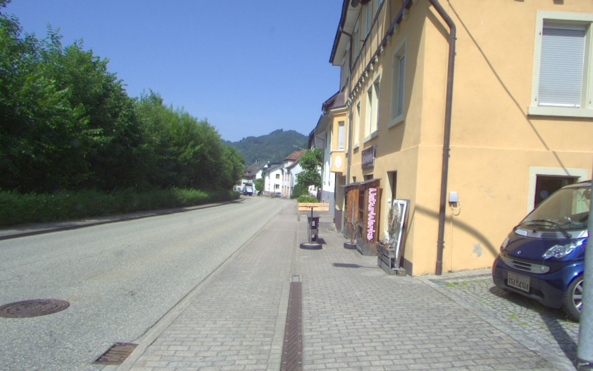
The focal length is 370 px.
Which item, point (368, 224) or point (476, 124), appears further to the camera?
point (368, 224)

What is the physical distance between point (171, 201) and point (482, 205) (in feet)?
84.3

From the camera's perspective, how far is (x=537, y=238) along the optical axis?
466 cm

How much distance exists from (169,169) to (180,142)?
3.49m

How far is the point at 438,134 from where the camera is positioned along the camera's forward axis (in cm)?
675

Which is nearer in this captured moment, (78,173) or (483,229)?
(483,229)

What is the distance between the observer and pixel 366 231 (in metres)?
9.35

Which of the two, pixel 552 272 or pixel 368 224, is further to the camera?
pixel 368 224

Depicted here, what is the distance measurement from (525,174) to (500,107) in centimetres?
125

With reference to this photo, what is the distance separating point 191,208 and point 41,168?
534 inches

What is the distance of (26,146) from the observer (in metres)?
14.6

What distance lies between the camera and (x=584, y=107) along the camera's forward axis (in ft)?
22.5

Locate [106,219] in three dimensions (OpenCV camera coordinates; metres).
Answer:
(-8.94, 1.55, 17.69)

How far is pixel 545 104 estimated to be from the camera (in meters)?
6.91

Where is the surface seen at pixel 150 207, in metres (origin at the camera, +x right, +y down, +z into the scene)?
(-9.81, 1.42, 25.16)

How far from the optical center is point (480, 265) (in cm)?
674

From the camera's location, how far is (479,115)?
22.2 feet

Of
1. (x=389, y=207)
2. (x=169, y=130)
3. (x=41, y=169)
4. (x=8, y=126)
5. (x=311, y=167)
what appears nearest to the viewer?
(x=389, y=207)

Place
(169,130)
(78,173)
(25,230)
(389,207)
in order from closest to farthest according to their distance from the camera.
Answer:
(389,207), (25,230), (78,173), (169,130)

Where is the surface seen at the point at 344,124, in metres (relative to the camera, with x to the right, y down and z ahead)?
(2.43, -2.93, 18.61)

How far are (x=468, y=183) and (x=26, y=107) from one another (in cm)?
1578

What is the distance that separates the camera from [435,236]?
22.1 feet

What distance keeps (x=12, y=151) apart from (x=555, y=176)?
17482 mm
